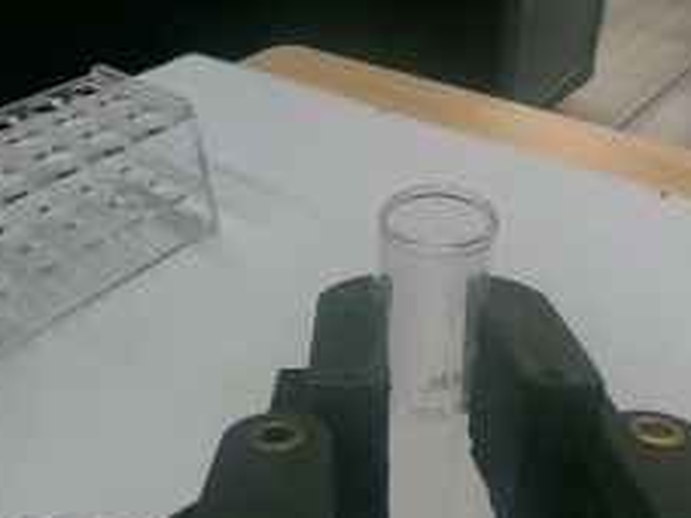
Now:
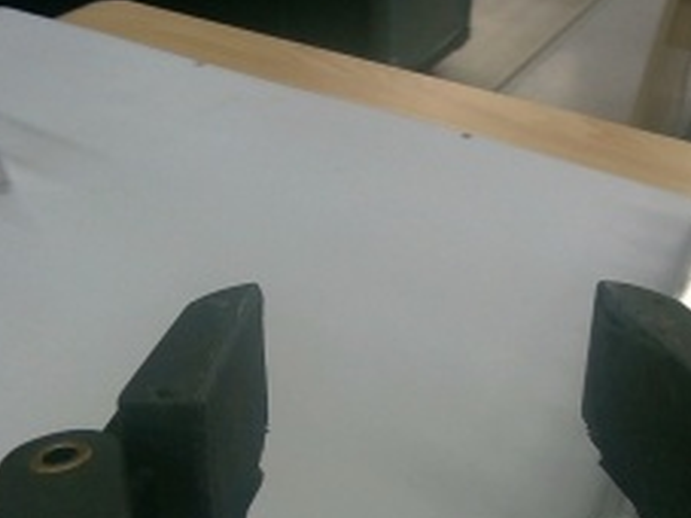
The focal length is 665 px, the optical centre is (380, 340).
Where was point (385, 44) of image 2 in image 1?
[511, 81]
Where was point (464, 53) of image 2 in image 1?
[586, 91]
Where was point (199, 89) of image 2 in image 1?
[385, 138]
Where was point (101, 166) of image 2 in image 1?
[301, 212]
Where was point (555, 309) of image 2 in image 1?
out of view
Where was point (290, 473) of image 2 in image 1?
out of view
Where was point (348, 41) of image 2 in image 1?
[474, 78]
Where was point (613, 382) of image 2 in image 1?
on the gripper
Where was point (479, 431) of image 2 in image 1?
out of view
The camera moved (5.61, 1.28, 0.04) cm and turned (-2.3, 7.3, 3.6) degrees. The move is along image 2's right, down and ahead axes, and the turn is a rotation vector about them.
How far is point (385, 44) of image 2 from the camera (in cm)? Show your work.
In image 1: (511, 81)
Lens distortion: small
With the camera's turn undone = (511, 81) rotated by (2.3, -7.3, -3.6) degrees = (409, 49)
Shift in x = 409 - 385 = 24 px
Pixels from centre = 409 - 380 = 29 px
Depth = (focal length × move right - pixels from centre × move ahead) / shift = (665 × 5.61 - 29 × 0.04) / 24 = (3730.65 - 1.16) / 24 = 3729.49 / 24 = 155.4 cm
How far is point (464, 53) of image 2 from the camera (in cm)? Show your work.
In image 1: (586, 91)
Lens distortion: small
With the camera's turn undone = (586, 91) rotated by (2.3, -7.3, -3.6) degrees = (482, 58)
Shift in x = 482 - 464 = 18 px
Pixels from centre = 482 - 380 = 102 px
Depth = (focal length × move right - pixels from centre × move ahead) / shift = (665 × 5.61 - 102 × 0.04) / 18 = (3730.65 - 4.08) / 18 = 3726.57 / 18 = 207.0 cm
